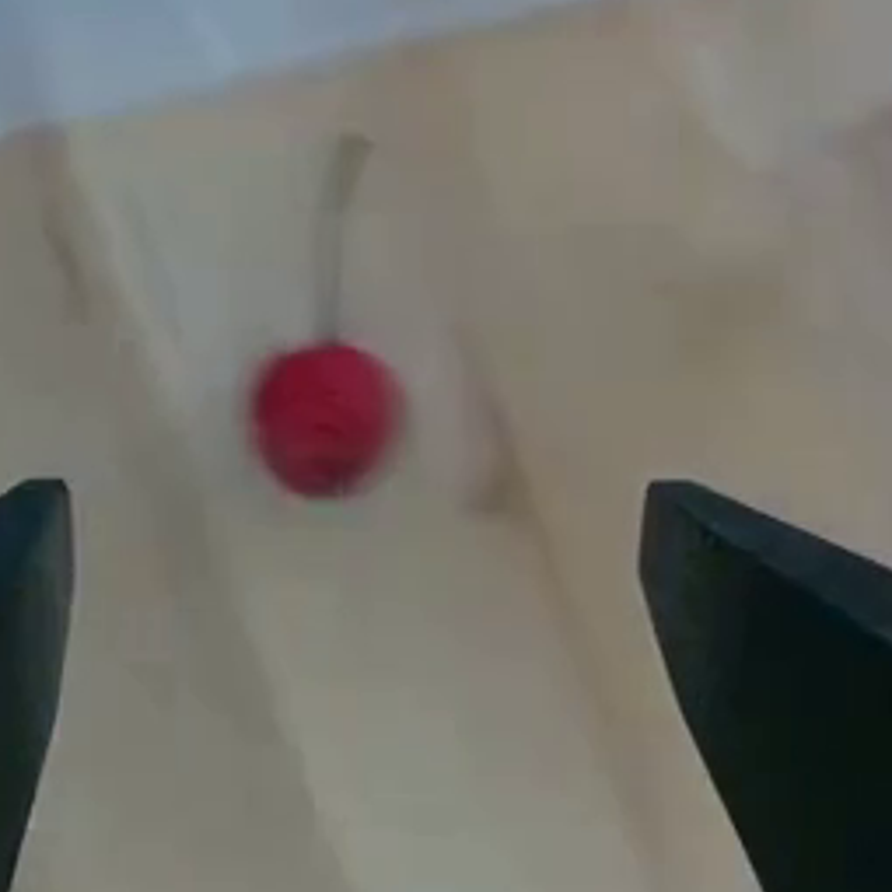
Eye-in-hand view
Jaw opening for the red cherry at x=330, y=404? About 2.1 centimeters.
i need the depth for the red cherry at x=330, y=404 16.8 centimeters, roughly.
